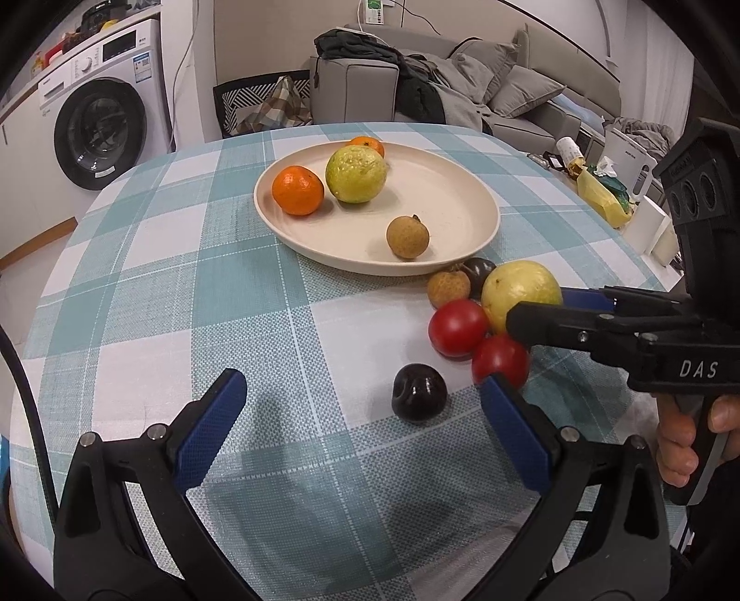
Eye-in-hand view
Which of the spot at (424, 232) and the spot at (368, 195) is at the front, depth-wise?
The spot at (424, 232), it seems.

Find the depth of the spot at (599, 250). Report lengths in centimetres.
29.4 cm.

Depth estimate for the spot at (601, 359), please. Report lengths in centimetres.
The camera is 10.6 cm from the spot at (601, 359).

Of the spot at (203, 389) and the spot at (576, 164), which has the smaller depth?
Should be the spot at (203, 389).

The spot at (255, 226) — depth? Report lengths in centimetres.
Roughly 26.1 cm.

